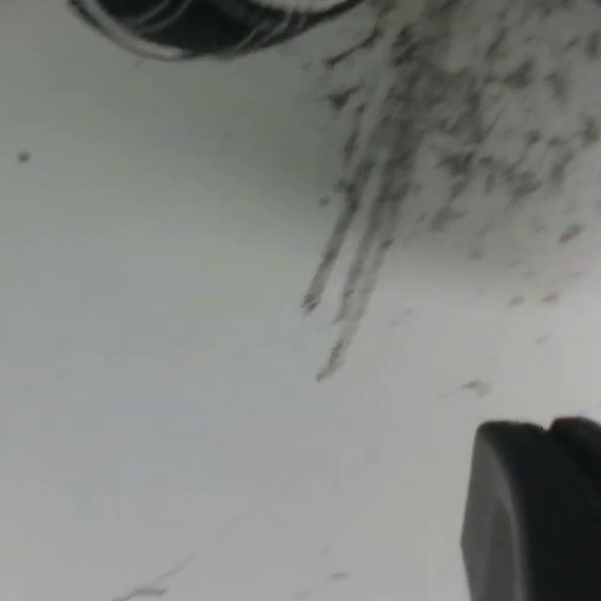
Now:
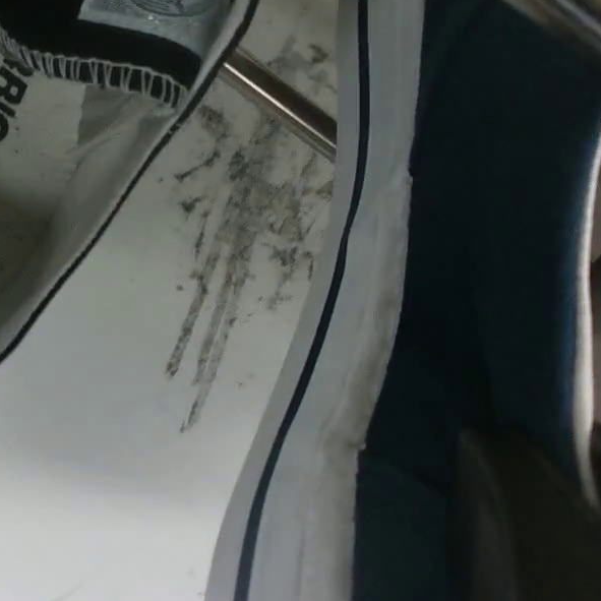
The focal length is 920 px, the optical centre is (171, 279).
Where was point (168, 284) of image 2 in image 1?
[310, 199]
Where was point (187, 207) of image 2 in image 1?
[338, 101]
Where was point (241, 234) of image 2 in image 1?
[404, 134]
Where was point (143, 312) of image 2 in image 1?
[279, 230]
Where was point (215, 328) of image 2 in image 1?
[368, 252]
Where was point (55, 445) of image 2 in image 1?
[169, 389]
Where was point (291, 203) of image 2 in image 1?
[470, 95]
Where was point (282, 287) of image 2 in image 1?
[453, 202]
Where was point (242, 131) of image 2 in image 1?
[411, 2]
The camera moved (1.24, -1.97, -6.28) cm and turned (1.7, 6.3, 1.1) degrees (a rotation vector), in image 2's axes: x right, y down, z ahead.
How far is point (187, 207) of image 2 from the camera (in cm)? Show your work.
In image 1: (338, 101)
Lens distortion: small
With the camera's turn undone = (338, 101) rotated by (-1.7, -6.3, -1.1) degrees = (231, 129)
Disparity in y = 129 - 207 = -78 px
Pixels from centre = 129 - 279 = -150 px
Depth = (focal length * move down - pixels from centre * move ahead) / disparity = (920 * (-1.97) - (-150) * (-6.28)) / (-78) = (-1812.4 - 942) / (-78) = -2754.4 / (-78) = 35.3 cm
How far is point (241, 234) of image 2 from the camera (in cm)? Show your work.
In image 1: (404, 134)
Lens distortion: small
With the camera's turn undone = (404, 134) rotated by (-1.7, -6.3, -1.1) degrees = (296, 161)
Disparity in y = 161 - 234 = -73 px
Pixels from centre = 161 - 279 = -118 px
Depth = (focal length * move down - pixels from centre * move ahead) / disparity = (920 * (-1.97) - (-118) * (-6.28)) / (-73) = (-1812.4 - 741.04) / (-73) = -2553.44 / (-73) = 35.0 cm
